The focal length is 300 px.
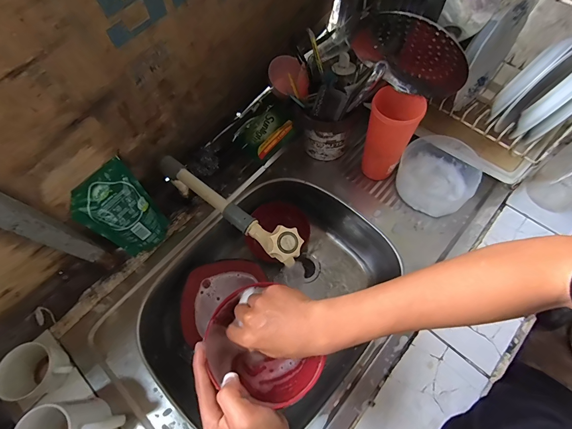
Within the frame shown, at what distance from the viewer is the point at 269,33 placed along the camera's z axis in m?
0.628

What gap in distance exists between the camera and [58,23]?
32.3cm

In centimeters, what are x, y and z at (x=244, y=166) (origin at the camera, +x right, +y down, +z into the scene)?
(-9.4, -11.0, 68.8)

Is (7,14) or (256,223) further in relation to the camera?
(256,223)

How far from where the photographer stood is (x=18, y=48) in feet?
1.020

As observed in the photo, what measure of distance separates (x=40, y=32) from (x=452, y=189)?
2.207 feet

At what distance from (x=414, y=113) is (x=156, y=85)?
42.7 centimetres

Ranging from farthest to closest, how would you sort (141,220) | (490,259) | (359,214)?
1. (359,214)
2. (141,220)
3. (490,259)

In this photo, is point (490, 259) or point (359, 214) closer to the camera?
point (490, 259)

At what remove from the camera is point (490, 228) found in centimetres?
57.4

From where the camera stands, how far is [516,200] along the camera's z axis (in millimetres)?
594

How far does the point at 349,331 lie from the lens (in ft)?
0.999

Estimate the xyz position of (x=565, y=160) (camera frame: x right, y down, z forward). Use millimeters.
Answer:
(552, -106, 598)

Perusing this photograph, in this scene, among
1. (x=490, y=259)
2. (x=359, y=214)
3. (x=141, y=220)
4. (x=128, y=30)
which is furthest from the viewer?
(x=359, y=214)

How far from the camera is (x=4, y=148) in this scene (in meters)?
0.359

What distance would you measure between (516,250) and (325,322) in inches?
7.54

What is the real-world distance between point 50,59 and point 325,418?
596mm

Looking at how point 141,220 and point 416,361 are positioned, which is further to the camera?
point 141,220

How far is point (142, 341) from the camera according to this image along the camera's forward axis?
0.549 m

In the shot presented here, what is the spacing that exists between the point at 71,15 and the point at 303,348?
1.419ft

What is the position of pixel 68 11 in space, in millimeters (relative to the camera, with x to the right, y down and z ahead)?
(-232, -216, 322)

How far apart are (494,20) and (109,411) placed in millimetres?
936

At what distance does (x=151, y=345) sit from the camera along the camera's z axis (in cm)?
55.9
